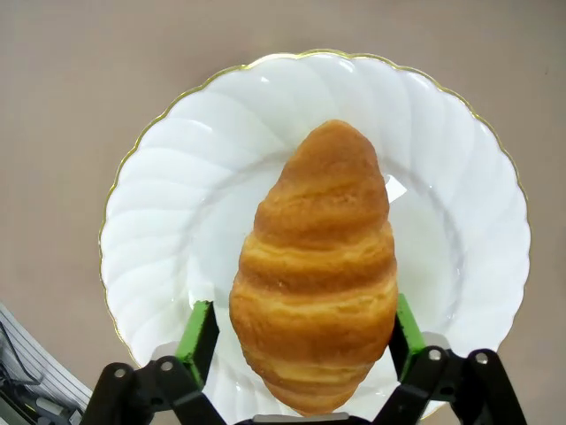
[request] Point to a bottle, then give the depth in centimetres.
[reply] I can't spot any bottle.
[request] Locate a round white plate and estimate the distance from the camera (centimetres).
[reply] (x=176, y=176), 13.0 centimeters
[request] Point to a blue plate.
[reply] I can't see the blue plate here.
